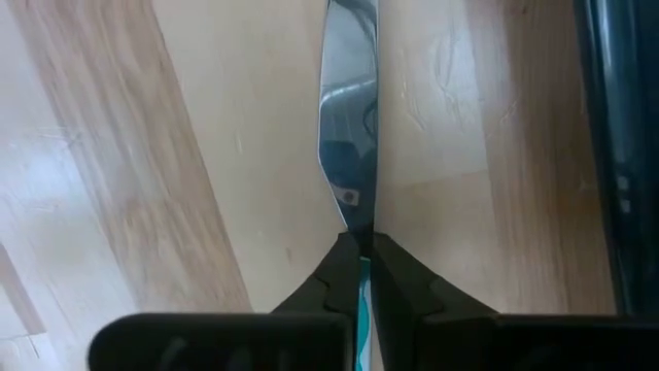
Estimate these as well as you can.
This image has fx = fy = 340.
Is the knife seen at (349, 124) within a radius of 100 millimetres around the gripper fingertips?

yes

